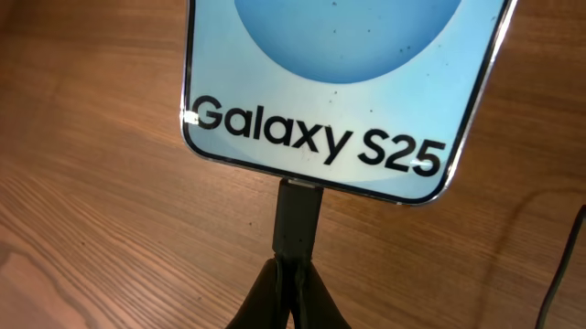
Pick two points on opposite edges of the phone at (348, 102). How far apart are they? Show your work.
Actual size ~ 7.1 cm
Endpoints: (181, 102), (478, 102)
Size in pixels = 478 - 181 = 297 px
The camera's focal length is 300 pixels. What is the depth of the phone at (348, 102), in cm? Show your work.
Distance = focal length * actual size / size in pixels = 300 * 7.1 / 297 = 7.2 cm
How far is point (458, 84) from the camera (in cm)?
6.4
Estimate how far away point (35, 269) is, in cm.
41.9
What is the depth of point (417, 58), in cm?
6.5
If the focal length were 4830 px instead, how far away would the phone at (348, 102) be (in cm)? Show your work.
Distance = focal length * actual size / size in pixels = 4830 * 7.1 / 297 = 115.5 cm
